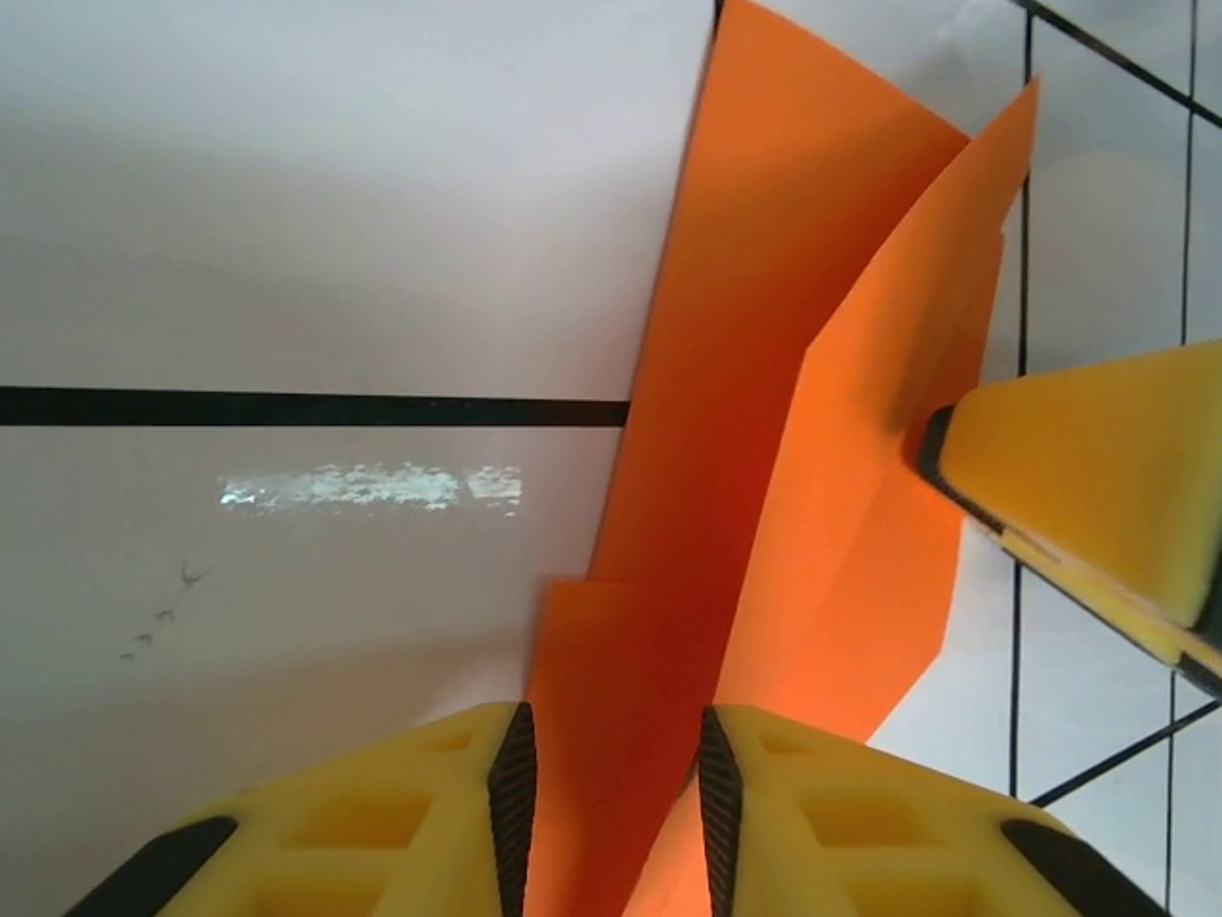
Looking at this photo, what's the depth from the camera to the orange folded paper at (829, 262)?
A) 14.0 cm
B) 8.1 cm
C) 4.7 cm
A
